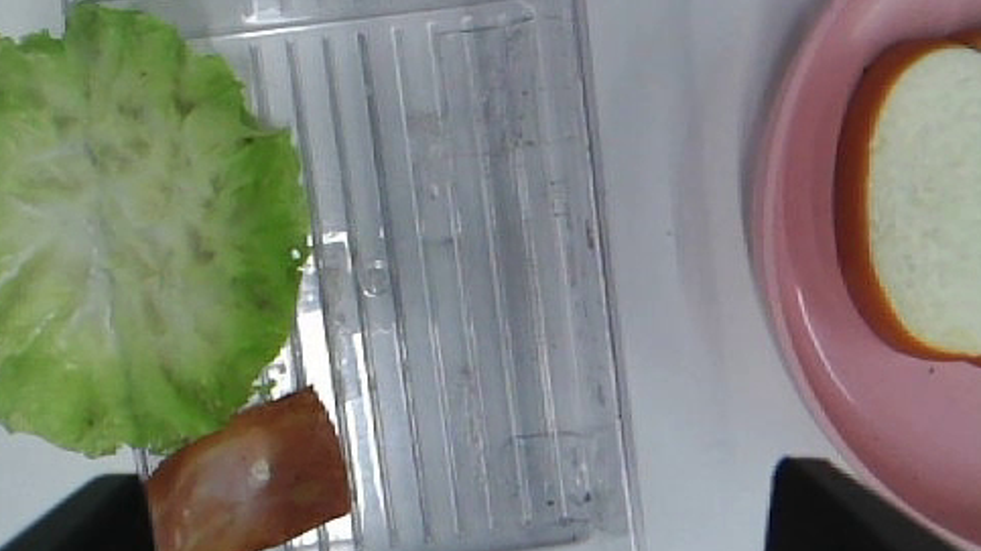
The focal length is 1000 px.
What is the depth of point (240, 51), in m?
0.306
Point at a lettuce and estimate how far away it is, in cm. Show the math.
Pixel: (94, 240)
Endpoints: (4, 424), (191, 49)
Size in the image = √((191 − 4)² + (424 − 49)²) = 419 px
Actual size ≈ 11.2 cm
Depth = focal length × actual size ÷ size in the image = 1000 × 11.2 ÷ 419 = 26.7 cm
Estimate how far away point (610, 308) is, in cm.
31.6
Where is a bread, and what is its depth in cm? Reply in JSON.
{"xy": [969, 206], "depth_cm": 29.0}
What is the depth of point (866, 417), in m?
0.315
